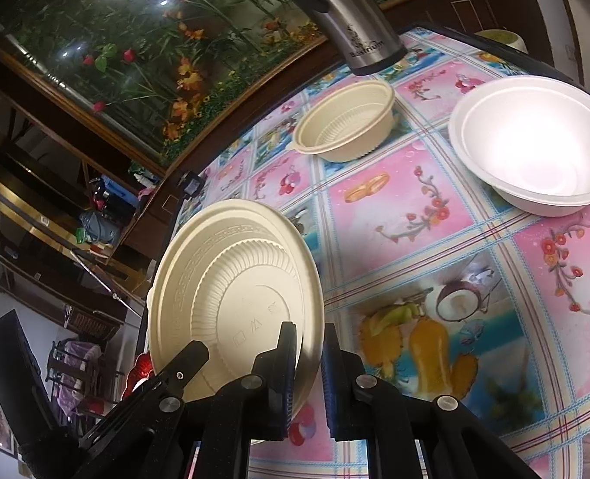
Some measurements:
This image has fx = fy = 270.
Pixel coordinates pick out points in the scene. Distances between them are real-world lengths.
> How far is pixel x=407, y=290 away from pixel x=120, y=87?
1.654 m
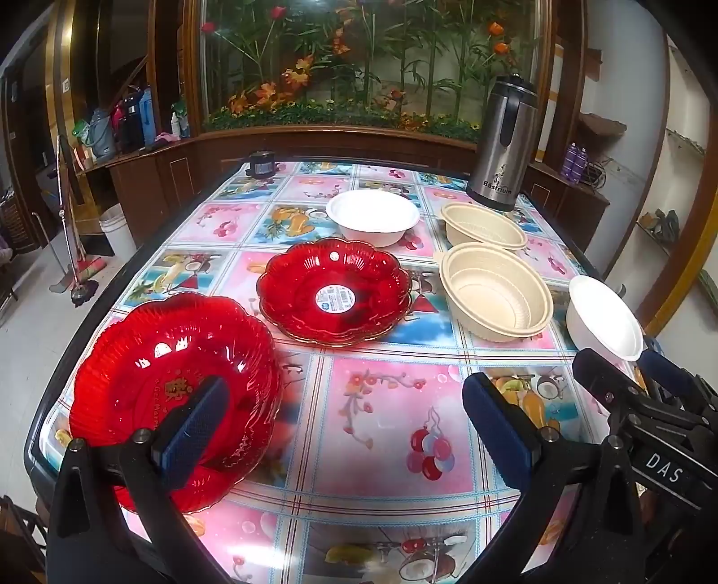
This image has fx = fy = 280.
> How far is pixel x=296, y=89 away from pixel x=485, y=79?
0.964 m
